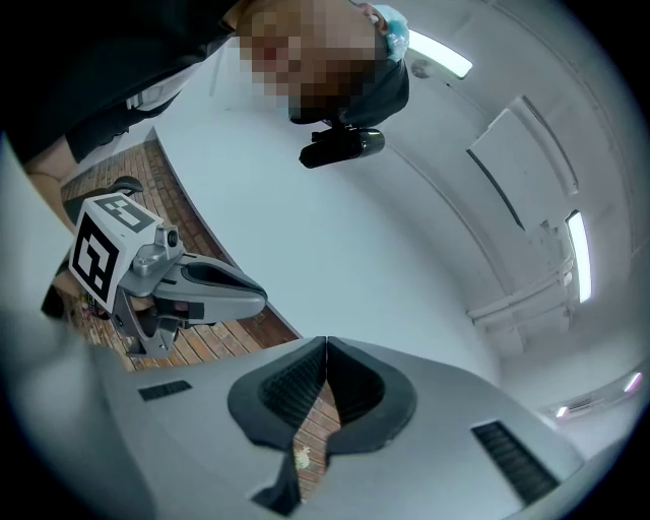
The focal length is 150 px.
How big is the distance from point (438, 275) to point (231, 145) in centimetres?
241.1

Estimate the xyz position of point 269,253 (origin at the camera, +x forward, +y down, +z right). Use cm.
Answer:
(75.5, -3.4, -29.2)

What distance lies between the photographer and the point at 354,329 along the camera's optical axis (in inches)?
28.83

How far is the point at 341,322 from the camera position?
0.72 m

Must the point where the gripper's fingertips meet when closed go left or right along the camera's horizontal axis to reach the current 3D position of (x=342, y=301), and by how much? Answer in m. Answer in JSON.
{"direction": "right", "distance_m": 0.091}

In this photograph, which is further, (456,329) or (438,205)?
(438,205)

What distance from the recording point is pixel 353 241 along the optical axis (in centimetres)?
107.2

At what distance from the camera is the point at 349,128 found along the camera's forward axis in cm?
14.5

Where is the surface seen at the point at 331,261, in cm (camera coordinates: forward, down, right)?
(89.6, 0.9, 2.8)

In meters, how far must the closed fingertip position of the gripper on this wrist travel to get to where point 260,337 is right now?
0.69

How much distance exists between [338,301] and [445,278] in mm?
1466

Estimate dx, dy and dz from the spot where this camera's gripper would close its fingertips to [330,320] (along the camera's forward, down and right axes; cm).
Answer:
(60.2, 23.8, 2.5)

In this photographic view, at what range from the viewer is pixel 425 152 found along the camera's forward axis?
1268 millimetres

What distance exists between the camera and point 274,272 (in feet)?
2.35

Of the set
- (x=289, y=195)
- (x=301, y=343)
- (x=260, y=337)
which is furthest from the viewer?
(x=289, y=195)

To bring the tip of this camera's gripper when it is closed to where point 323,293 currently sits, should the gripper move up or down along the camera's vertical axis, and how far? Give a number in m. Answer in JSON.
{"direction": "down", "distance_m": 0.116}

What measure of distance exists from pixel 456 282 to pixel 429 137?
1727 millimetres

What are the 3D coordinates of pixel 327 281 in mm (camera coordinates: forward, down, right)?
(815, 117, 3)

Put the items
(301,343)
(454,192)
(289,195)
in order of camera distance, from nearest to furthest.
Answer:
(301,343), (289,195), (454,192)

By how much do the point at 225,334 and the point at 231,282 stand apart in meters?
0.64

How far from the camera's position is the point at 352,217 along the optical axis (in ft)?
3.95

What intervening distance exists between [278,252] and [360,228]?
682 mm

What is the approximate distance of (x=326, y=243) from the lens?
0.95 metres

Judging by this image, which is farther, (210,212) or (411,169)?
(411,169)

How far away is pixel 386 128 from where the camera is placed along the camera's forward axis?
133.7 cm

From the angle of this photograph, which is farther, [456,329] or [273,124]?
[273,124]

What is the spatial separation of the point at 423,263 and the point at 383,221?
57.5 centimetres
